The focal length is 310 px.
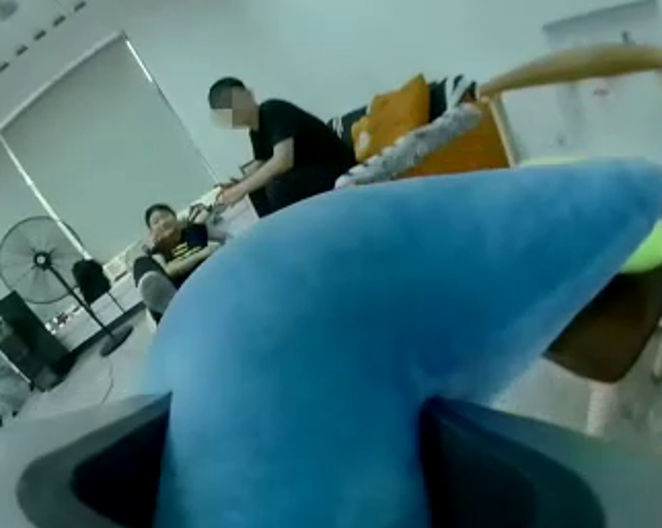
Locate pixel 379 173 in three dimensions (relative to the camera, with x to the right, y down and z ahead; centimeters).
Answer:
(15.1, -27.7, 93.0)

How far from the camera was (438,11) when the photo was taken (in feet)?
2.930

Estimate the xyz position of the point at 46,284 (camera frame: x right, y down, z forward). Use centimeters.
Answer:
(-260.1, 22.0, 219.0)

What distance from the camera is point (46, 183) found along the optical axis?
2.407 m

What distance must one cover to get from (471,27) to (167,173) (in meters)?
2.938

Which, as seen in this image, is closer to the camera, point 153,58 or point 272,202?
point 272,202

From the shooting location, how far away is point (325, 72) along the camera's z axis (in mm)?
1864

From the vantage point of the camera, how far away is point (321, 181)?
1333mm

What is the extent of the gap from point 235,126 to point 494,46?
3.714 feet

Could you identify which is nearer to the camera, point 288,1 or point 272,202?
point 272,202

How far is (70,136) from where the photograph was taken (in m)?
2.368

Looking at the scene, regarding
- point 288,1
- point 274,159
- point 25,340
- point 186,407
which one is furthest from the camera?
point 25,340

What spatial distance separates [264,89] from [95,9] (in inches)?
76.37

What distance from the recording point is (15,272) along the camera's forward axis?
2.012m

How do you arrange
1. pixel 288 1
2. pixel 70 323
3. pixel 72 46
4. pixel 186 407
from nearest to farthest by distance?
pixel 186 407 → pixel 288 1 → pixel 72 46 → pixel 70 323

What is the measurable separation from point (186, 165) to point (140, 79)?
3.314 ft

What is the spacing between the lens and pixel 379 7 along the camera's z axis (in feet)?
3.606

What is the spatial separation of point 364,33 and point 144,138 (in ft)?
8.047

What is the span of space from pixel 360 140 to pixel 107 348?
2.883 meters

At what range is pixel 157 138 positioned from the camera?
2.696 metres

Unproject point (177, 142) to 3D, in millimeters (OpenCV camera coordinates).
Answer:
(-1538, -1230, 2780)

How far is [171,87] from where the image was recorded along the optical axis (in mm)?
2507

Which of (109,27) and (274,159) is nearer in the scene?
(274,159)
